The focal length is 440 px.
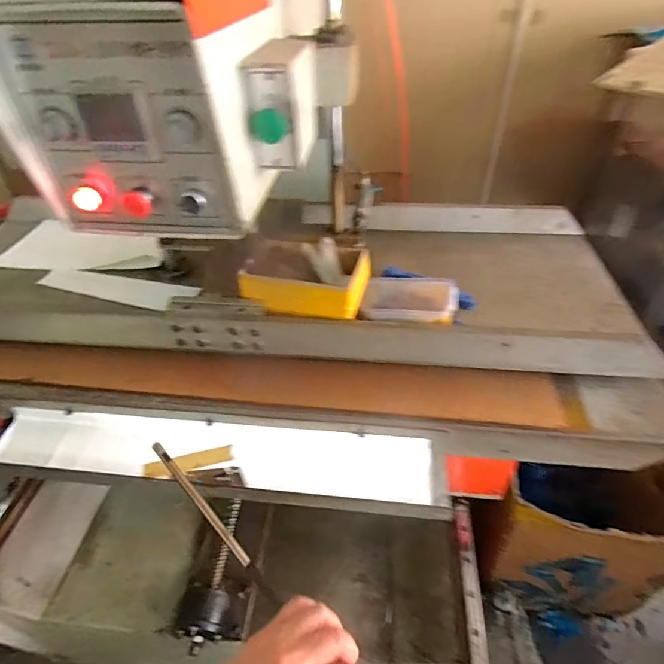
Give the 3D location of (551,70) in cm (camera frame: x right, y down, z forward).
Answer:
(88.4, -105.1, 176.9)

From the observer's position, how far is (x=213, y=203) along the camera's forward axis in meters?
0.54

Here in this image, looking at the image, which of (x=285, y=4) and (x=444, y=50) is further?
(x=444, y=50)

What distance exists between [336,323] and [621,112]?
5.763 feet

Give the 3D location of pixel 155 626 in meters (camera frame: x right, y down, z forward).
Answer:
(-0.363, 0.607, 0.903)

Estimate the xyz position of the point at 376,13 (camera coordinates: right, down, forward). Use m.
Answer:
(0.163, -1.170, 1.606)

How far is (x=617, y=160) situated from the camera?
71.35 inches

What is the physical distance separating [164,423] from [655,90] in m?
1.46

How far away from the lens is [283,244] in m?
0.82

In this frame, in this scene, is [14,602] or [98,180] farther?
[14,602]

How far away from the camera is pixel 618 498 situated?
5.137ft

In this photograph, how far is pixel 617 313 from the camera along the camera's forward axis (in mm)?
888

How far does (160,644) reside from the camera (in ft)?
2.90

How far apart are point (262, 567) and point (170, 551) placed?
0.733ft

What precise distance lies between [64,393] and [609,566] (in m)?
1.26

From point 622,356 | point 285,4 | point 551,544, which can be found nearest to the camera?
point 285,4

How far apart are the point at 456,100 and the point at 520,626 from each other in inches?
72.70

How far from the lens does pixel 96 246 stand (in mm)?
1179

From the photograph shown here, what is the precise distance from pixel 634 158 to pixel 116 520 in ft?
7.11

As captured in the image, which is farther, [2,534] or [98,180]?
[2,534]

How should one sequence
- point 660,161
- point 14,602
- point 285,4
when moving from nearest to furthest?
point 285,4 → point 14,602 → point 660,161

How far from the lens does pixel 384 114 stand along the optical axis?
1.84 meters

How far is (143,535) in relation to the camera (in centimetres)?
104.8
